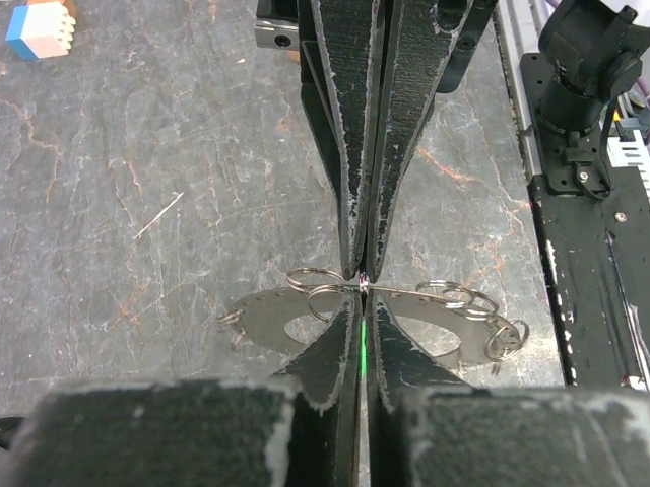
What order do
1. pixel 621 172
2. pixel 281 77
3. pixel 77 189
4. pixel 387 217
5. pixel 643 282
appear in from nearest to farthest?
pixel 387 217 < pixel 643 282 < pixel 621 172 < pixel 77 189 < pixel 281 77

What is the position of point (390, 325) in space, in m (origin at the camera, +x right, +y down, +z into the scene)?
(0.017, 0.021, 0.111)

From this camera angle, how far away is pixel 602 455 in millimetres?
28

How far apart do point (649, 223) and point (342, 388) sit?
46.0cm

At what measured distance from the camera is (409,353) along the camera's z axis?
0.299 ft

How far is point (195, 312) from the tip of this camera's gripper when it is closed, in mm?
313

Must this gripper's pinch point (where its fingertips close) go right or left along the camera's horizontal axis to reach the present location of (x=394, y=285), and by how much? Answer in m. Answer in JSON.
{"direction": "right", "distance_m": 0.053}

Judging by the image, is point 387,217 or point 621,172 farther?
point 621,172

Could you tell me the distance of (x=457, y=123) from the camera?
48.8cm

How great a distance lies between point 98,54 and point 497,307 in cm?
58.8

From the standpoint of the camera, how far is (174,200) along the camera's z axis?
48.7cm

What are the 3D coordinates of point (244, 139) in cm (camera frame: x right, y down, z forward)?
(-9.1, -11.9, 51.3)

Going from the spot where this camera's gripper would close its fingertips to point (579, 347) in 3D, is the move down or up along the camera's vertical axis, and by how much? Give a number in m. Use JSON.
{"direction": "down", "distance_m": 0.073}

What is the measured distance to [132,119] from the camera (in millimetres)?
546

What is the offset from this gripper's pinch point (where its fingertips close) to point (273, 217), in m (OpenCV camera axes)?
(-0.065, -0.046, 0.314)

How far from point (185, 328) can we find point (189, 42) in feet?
1.27

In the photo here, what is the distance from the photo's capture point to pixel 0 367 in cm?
42.9

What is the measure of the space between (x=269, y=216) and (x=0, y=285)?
273 mm

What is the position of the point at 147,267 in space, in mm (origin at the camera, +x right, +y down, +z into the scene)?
(-175, 24, 455)

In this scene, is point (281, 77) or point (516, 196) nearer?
point (516, 196)

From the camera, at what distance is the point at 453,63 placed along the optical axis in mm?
157

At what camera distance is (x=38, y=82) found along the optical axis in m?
0.59

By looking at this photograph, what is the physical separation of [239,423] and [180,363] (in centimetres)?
40.7

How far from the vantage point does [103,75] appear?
0.58 metres

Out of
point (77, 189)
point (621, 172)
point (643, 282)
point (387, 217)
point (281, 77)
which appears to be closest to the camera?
point (387, 217)

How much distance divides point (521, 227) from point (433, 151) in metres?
0.13
